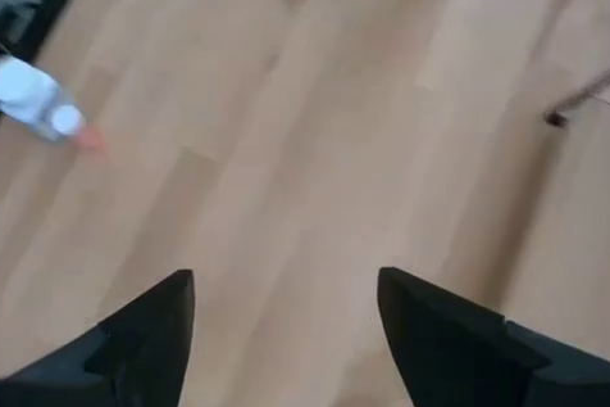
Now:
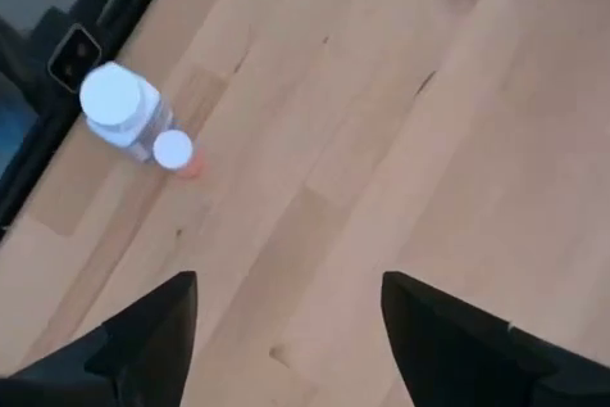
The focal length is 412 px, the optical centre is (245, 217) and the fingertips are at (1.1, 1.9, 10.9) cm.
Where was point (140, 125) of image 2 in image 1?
[38, 103]
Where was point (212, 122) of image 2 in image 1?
[108, 108]
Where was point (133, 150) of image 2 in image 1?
[40, 127]
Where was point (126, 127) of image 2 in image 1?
[26, 105]
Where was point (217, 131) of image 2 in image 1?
[112, 114]
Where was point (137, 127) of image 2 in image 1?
[36, 105]
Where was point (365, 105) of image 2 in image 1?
[226, 83]
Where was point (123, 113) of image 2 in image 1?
[22, 93]
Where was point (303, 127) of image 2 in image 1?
[179, 104]
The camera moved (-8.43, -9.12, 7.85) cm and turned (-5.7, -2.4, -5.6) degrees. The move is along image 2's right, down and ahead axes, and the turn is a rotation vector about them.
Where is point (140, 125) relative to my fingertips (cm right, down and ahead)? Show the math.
In image 1: (38, 103)
Lens distortion: small
With the camera's turn undone = (38, 103) rotated by (5.7, 2.4, 5.6) degrees = (67, 41)
Parallax in y = 41 - 125 = -84 px
Pixels from centre = 41 - 217 = -176 px
Depth = (focal length · move down - pixels from centre · move ahead) / parallax = (412 · (-9.12) - (-176) · 7.85) / (-84) = (-3757.44 - (-1381.6)) / (-84) = -2375.84 / (-84) = 28.3 cm
Right of the camera = (x - centre x) · depth / focal length = (140 - 245) · 28.3 / 412 = -7.2 cm
Down from the camera = (y - centre y) · depth / focal length = (125 - 217) · 28.3 / 412 = -6.3 cm
From the fingertips = (right, down, depth) - fingertips = (-7.2, -6.3, 28.3) - (1.1, 1.9, 10.9) = (-8.3, -8.2, 17.4) cm
Would closing now pinch that exact spot? no
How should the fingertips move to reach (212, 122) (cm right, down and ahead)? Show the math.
In image 1: (108, 108)
Lens distortion: small
With the camera's turn undone = (108, 108) rotated by (5.7, 2.4, 5.6) degrees = (136, 52)
Parallax in x = 136 - 212 = -76 px
Pixels from centre = 136 - 245 = -109 px
Depth = (focal length · move right - pixels from centre · move ahead) / parallax = (412 · (-8.43) - (-109) · 7.85) / (-76) = (-3473.16 - (-855.65)) / (-76) = -2617.51 / (-76) = 34.4 cm
Right of the camera = (x - centre x) · depth / focal length = (212 - 245) · 34.4 / 412 = -2.8 cm
Down from the camera = (y - centre y) · depth / focal length = (122 - 217) · 34.4 / 412 = -7.9 cm
From the fingertips = (right, down, depth) - fingertips = (-2.8, -7.9, 34.4) - (1.1, 1.9, 10.9) = (-3.9, -9.8, 23.5) cm
Would closing now pinch that exact spot? no
